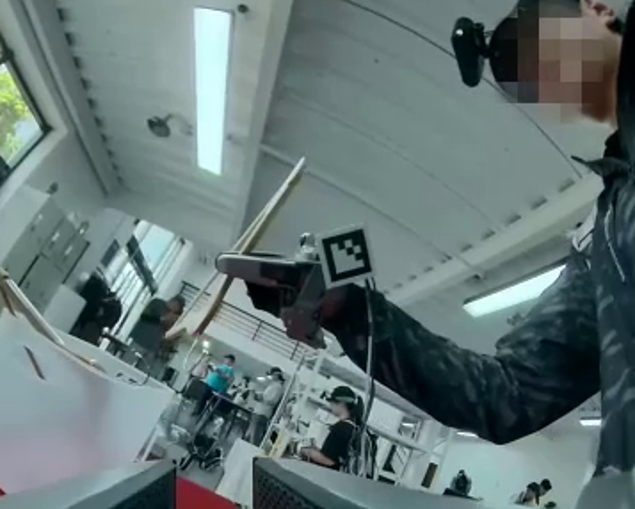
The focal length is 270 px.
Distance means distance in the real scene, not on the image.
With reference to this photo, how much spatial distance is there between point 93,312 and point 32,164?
6.755 ft

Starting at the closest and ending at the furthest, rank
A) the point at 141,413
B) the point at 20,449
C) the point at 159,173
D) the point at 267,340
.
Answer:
the point at 20,449
the point at 141,413
the point at 159,173
the point at 267,340

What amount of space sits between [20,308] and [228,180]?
265.0cm

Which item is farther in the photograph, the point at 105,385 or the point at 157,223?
the point at 157,223

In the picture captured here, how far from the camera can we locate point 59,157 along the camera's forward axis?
2028 mm

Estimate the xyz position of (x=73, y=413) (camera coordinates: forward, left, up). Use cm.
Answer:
(21.1, 30.9, -19.9)

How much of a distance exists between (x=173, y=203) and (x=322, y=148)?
85.51 inches

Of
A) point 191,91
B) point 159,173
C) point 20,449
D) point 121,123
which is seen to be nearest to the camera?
point 20,449

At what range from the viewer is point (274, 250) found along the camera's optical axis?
344.1 centimetres

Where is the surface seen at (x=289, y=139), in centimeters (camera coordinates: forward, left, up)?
(218.6, 18.9, 91.7)

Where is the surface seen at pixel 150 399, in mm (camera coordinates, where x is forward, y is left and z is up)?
(370, 291, -257)

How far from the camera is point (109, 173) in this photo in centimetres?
286.6

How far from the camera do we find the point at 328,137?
209.4 centimetres

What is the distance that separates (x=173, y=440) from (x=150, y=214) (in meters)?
3.050

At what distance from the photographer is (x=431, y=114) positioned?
1.752m

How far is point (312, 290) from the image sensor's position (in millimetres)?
323

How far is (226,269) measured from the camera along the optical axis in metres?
0.324

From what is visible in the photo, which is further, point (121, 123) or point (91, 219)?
point (91, 219)

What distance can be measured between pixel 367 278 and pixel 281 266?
0.103 metres

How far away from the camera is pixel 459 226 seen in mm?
2348

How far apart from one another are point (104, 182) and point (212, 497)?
12.374ft

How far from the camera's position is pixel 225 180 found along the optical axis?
106.89 inches
